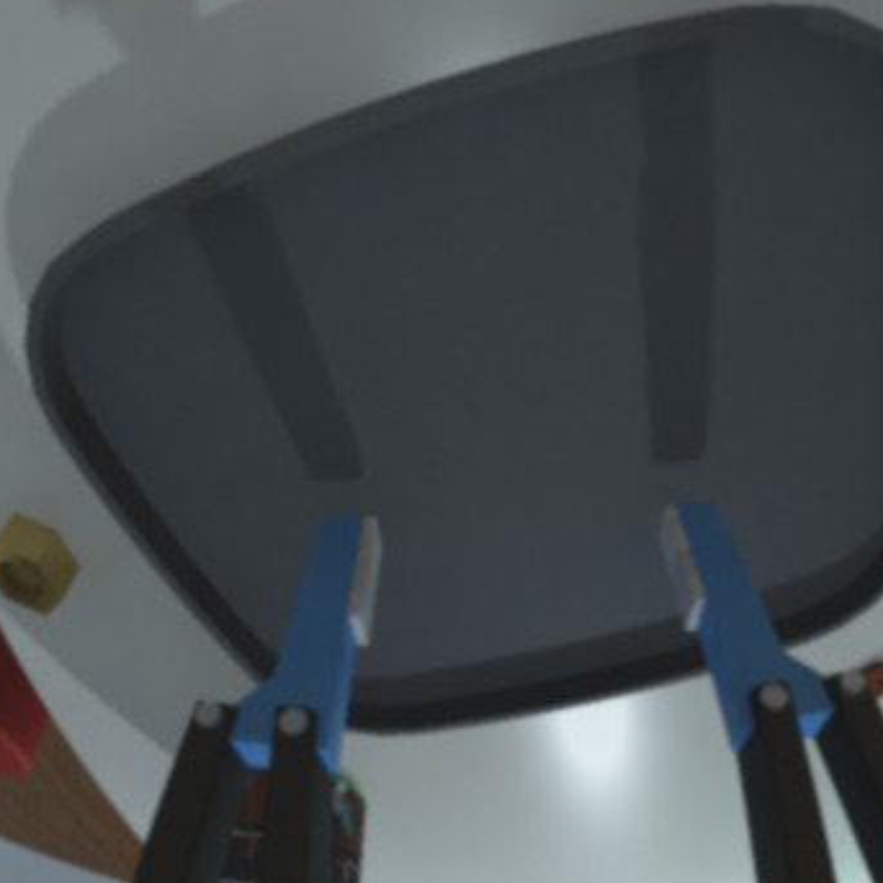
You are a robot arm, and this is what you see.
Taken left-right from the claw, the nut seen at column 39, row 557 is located 12.9 cm left.
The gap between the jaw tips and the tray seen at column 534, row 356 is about 3.9 cm.
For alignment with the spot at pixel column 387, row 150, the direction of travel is left.
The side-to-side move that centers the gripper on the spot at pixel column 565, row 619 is 1.3 cm right.
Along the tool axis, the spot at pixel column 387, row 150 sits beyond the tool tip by 0.9 cm.
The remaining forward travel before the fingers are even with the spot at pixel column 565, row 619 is 0.7 cm.
